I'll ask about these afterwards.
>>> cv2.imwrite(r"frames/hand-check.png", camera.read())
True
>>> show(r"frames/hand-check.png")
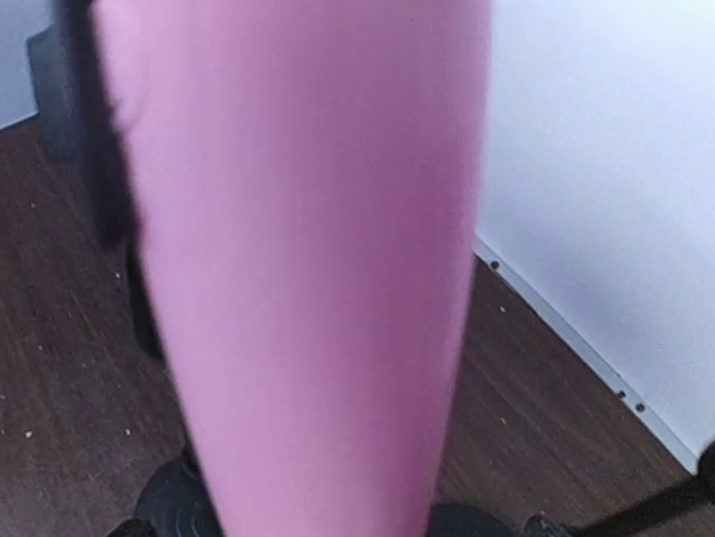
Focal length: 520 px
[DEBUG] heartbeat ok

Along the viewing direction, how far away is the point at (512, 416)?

15.6 inches

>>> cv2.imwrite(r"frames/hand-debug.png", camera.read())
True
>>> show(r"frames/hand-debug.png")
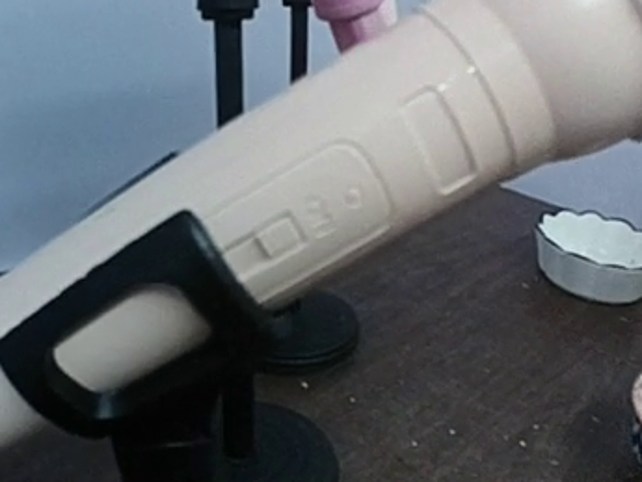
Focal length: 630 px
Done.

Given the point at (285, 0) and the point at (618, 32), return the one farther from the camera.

the point at (285, 0)

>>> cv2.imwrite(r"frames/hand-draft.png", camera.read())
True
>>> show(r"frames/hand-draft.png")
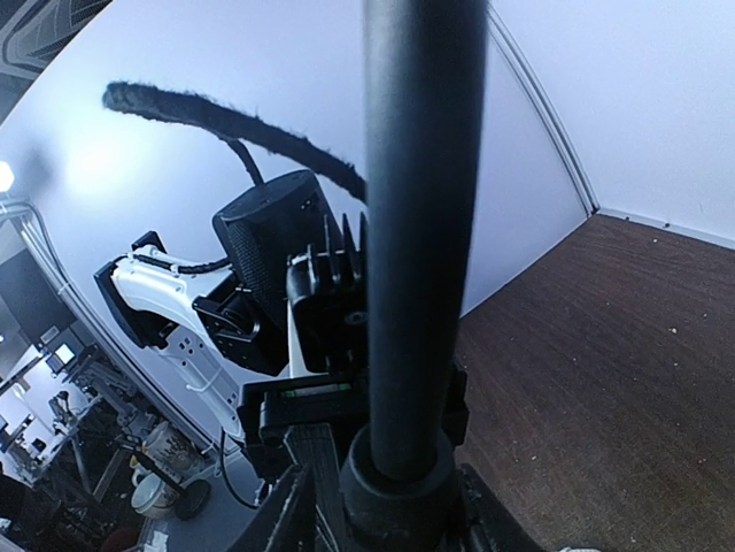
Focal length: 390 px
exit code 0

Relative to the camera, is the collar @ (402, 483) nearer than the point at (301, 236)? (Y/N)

Y

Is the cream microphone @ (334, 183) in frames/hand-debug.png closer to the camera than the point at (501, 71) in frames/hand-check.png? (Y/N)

Y

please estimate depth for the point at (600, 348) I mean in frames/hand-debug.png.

19.0 inches

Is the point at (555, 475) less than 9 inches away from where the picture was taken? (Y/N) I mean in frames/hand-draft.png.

N

